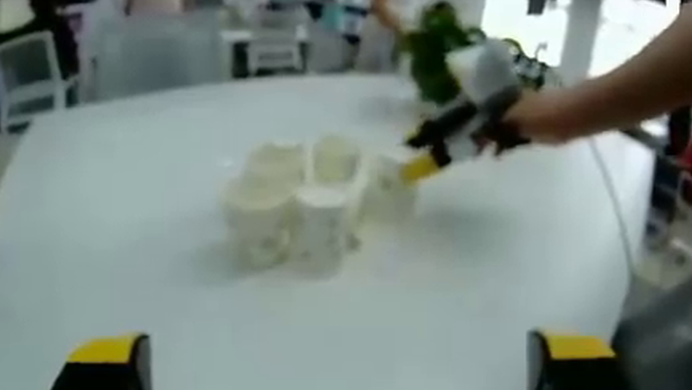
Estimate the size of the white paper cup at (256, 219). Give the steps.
True size: about 8.9 cm
Edges: (254, 266), (259, 183)
Size in pixels = sqrt((259 - 254)^2 + (266 - 183)^2) = 83 px
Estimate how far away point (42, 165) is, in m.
0.494
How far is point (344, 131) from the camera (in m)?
0.753
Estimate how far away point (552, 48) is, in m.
3.999
